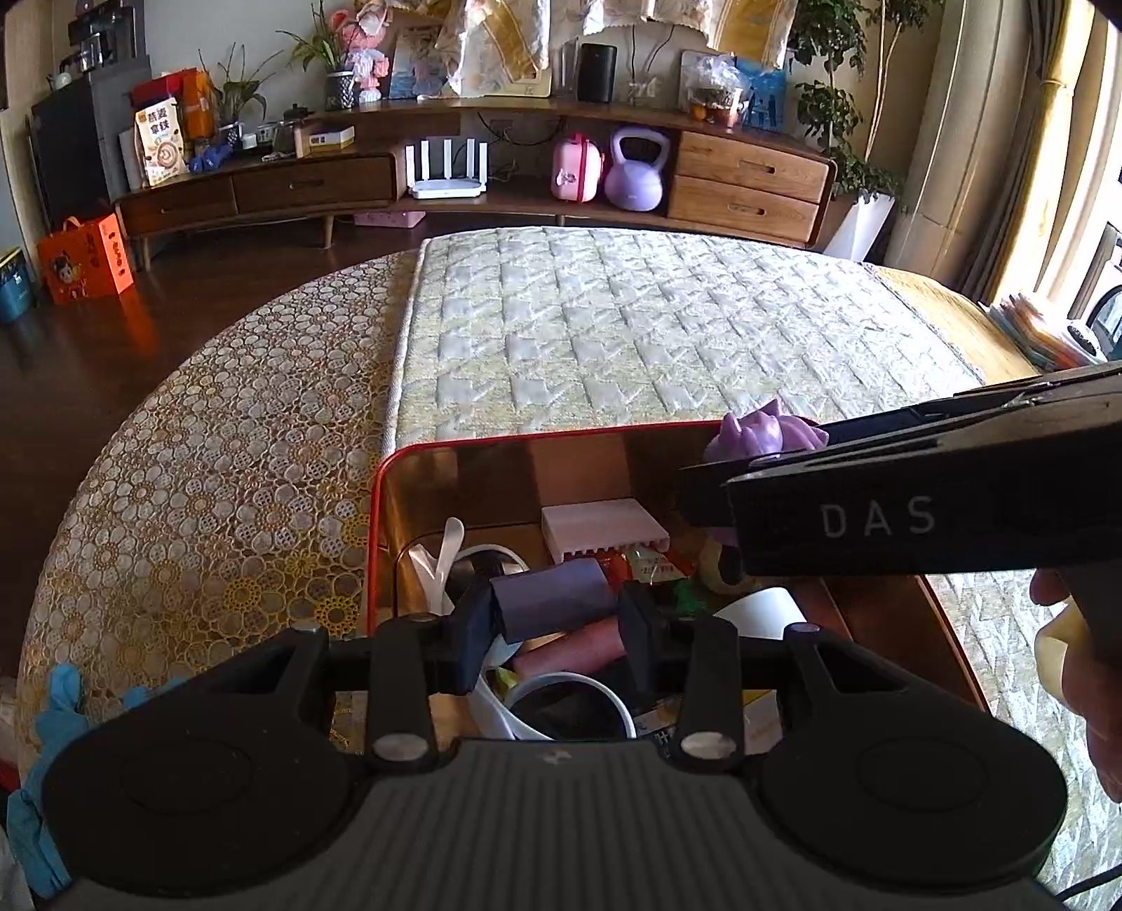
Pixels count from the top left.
<question>A list of the two items meant to run from left to right was accidentally written right to left. Which item heads that mistaken list, the toy or the pink roll?</question>
<answer>the toy</answer>
<question>If the items were listed from top to bottom as they appear in the image, would the toy come before the pink roll?</question>
<answer>yes</answer>
